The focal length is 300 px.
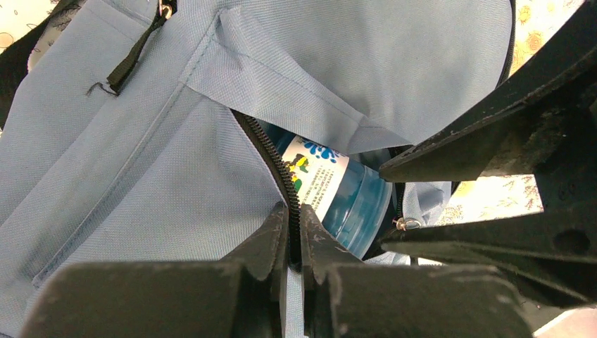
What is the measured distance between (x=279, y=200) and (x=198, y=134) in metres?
0.050

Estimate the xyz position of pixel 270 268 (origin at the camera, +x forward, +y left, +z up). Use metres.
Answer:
(0.070, 0.007, -0.022)

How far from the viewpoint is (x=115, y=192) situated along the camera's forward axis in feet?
0.475

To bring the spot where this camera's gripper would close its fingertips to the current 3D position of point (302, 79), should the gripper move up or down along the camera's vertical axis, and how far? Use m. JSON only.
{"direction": "up", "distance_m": 0.067}

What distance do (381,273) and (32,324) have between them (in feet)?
0.122

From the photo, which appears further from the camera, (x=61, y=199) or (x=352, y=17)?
(x=352, y=17)

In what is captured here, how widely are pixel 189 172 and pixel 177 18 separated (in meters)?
0.077

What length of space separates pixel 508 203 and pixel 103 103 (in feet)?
1.532

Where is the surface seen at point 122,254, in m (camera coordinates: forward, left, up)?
(0.141, 0.083, -0.039)

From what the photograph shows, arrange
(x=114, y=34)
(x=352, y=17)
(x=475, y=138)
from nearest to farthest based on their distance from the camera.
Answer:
(x=475, y=138)
(x=114, y=34)
(x=352, y=17)

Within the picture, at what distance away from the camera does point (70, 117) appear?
14.7 cm

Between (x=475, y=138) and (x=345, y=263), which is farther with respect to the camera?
(x=475, y=138)

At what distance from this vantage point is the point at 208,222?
14.7cm

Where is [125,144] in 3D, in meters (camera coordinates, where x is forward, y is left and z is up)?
(0.145, 0.084, 0.013)

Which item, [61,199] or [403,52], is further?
[403,52]

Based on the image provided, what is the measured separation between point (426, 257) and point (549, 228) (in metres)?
0.057

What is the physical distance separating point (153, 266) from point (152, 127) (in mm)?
127

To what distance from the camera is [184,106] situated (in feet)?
0.476

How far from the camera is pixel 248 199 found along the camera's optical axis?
145 mm

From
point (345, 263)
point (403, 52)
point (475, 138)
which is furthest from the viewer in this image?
point (403, 52)

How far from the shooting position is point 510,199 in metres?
0.407

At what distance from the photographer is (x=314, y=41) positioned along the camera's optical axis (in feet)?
0.612

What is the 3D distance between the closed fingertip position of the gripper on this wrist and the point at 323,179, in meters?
0.023

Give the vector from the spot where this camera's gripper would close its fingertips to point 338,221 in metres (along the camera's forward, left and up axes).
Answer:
(0.009, -0.023, -0.007)

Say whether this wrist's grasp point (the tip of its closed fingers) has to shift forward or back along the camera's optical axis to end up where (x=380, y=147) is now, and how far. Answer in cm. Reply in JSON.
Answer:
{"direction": "forward", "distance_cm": 5.0}

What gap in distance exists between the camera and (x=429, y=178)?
15.9 cm

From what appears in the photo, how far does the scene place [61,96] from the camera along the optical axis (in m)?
0.147
